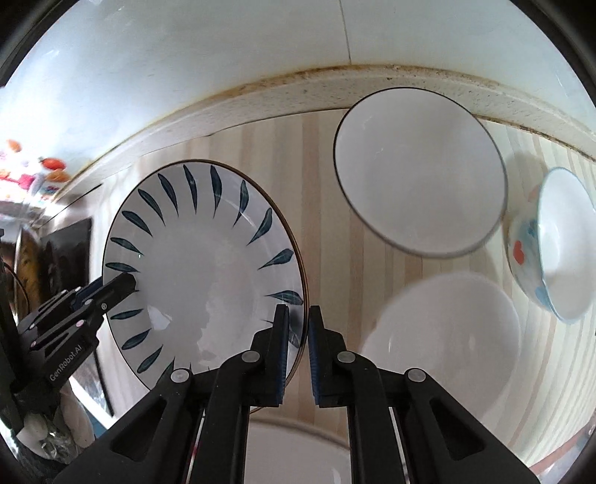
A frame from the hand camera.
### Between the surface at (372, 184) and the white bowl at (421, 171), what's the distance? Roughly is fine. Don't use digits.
Three centimetres

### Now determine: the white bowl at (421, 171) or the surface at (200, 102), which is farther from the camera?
The surface at (200, 102)

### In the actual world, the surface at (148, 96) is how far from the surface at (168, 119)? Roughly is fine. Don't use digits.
Four centimetres

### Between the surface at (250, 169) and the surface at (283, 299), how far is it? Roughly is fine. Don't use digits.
Thirteen centimetres

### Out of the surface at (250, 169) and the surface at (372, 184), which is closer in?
The surface at (372, 184)

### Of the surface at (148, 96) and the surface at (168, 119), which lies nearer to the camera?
The surface at (148, 96)

